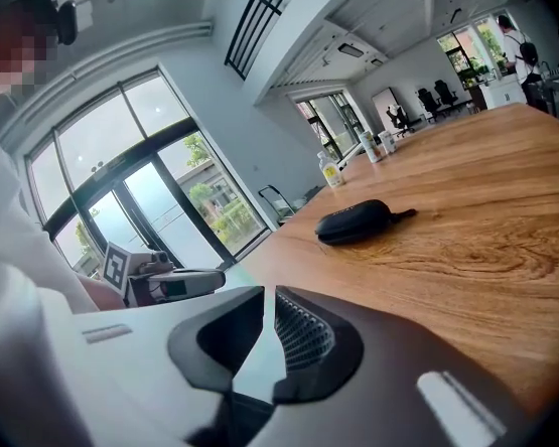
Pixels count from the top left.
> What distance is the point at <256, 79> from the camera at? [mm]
2034 millimeters
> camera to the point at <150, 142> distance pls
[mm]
1918 millimeters
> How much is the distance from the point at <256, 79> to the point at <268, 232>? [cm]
290.8 centimeters
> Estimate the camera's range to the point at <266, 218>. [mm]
2772 millimeters
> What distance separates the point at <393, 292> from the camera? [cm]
17.3 centimeters
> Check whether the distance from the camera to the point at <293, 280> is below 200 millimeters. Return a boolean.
false
